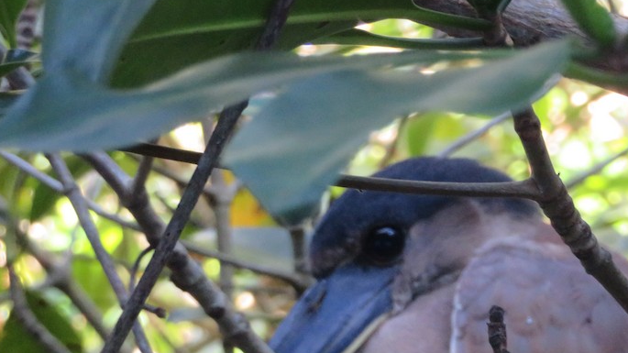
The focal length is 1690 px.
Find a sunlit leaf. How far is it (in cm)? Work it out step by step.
Position in the image: (362, 107)
Edge pixels: (230, 164), (567, 49)
Size in the image = √((567 - 230)² + (164 - 49)²) = 356 px
Actual size ≈ 11.7 cm
Depth = focal length × actual size / size in the image = 1690 × 11.7 / 356 = 55.5 cm
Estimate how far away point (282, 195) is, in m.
0.542
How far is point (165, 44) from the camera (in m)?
0.654
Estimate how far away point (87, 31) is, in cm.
59.5
